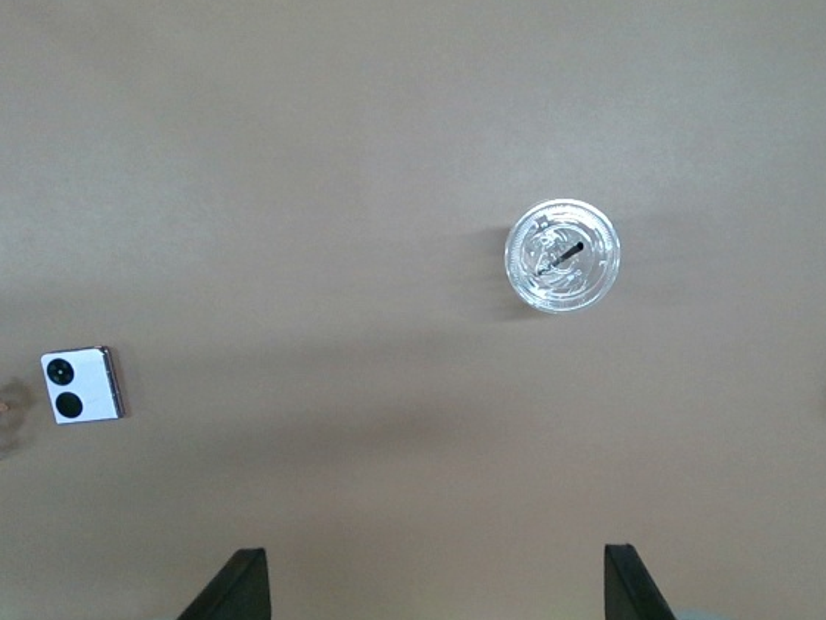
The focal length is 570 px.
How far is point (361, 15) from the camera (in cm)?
58.0
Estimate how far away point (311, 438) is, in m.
0.671
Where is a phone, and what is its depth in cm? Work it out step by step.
Location: (81, 385)
Edges: (74, 351), (90, 421)
Size in the image = sqrt((90 - 74)**2 + (421 - 351)**2) = 72 px
True size ~ 8.3 cm
Distance from the camera = focal length * true size / size in the image = 570 * 8.3 / 72 = 65.7 cm
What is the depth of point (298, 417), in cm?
66.7
